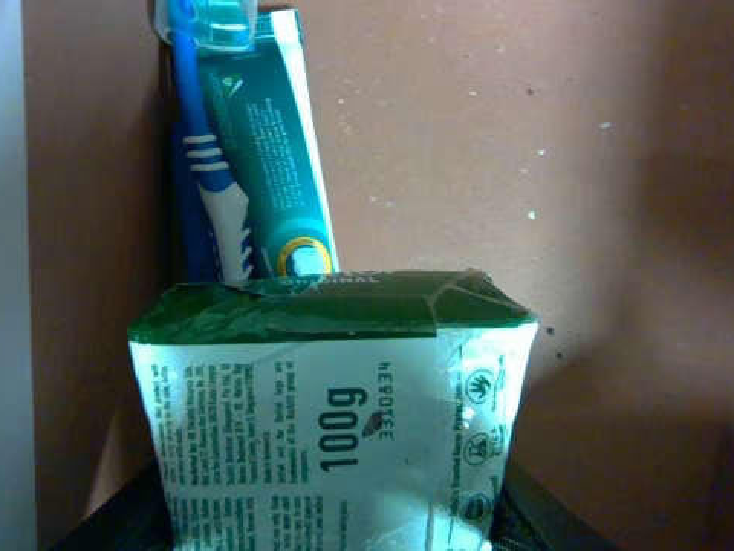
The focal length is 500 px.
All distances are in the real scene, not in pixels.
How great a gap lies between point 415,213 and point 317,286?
8.8 cm

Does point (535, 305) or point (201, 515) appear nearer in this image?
point (201, 515)

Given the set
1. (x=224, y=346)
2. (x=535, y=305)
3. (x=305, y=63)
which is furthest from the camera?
(x=535, y=305)

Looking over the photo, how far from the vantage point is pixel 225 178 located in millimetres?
123

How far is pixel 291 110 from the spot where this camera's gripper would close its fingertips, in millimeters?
82

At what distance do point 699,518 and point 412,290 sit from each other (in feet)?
0.596

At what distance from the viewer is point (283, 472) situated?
6.2 cm

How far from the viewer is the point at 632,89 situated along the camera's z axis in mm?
157

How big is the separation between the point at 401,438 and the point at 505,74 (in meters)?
0.125

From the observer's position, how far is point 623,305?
16.8cm

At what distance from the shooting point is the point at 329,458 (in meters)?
0.062

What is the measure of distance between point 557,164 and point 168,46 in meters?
0.117

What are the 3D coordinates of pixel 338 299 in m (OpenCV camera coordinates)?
(-0.004, 0.003, 0.066)

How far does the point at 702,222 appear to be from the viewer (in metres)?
0.167

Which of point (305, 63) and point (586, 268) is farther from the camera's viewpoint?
point (586, 268)

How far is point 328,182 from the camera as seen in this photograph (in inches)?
5.87

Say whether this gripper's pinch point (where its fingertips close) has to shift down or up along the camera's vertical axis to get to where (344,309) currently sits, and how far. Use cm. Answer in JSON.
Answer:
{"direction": "up", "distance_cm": 3.0}

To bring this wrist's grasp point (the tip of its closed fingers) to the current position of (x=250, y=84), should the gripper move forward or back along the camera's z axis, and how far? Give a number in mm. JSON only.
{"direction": "forward", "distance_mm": 28}

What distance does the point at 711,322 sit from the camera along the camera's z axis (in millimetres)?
173

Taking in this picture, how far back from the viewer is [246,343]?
5.8 centimetres

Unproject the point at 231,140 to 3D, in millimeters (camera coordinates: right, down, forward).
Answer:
(-34, -34, 123)

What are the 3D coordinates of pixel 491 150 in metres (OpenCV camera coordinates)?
(0.038, -0.038, 0.154)

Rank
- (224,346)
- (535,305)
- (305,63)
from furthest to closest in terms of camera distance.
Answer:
(535,305) → (305,63) → (224,346)

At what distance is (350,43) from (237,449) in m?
0.122

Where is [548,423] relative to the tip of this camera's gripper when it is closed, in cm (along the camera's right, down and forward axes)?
(6.8, 1.6, 7.6)

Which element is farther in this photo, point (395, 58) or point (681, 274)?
point (681, 274)

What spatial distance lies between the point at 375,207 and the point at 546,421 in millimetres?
93
